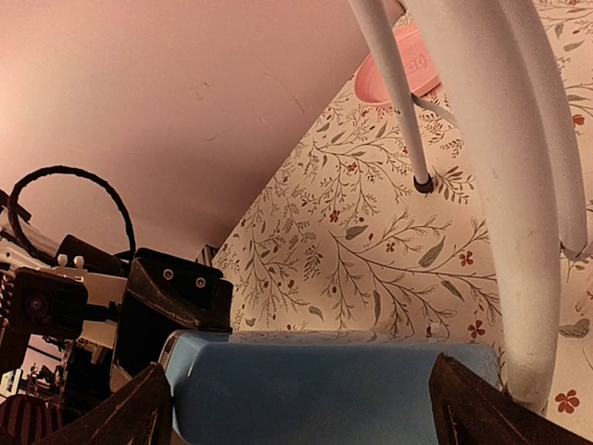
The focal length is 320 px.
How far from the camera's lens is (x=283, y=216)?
507 mm

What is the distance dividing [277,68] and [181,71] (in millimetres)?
191

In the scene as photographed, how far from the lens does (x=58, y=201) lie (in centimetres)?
54.2

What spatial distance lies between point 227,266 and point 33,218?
46.5 centimetres

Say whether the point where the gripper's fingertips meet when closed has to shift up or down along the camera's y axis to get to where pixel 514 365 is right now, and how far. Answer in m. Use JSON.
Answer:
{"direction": "up", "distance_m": 0.019}

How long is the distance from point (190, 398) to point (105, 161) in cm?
60.7

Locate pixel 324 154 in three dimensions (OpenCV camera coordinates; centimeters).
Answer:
(4.3, -10.6, 50.0)

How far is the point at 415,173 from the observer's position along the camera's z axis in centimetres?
27.6

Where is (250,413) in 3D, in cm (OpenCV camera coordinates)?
(-1.6, 6.4, 9.1)

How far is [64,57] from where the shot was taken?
425 millimetres

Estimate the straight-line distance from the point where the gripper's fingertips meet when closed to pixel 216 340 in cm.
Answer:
3.3

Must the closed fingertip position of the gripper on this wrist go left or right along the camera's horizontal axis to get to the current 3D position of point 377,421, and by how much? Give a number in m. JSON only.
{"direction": "right", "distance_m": 0.032}

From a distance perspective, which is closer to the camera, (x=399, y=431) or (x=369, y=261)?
(x=399, y=431)

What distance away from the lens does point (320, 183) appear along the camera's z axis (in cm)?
47.2

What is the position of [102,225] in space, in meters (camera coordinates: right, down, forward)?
(-0.427, 0.011, 0.602)

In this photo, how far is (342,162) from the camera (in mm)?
453

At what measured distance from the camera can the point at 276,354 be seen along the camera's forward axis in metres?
0.10

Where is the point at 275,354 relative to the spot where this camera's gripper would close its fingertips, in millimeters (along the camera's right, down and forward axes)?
(-9, -7, 6)

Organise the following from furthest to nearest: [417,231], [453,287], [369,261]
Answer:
[369,261] > [417,231] > [453,287]

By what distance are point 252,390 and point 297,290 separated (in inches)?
11.86

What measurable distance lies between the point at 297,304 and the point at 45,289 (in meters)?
0.29

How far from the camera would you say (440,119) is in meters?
0.34

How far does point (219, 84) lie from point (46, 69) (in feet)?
1.17

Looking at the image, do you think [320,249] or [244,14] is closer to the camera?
[320,249]

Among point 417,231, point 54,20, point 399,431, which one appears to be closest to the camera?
point 399,431

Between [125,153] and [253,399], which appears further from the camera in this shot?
[125,153]

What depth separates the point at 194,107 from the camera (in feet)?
1.86
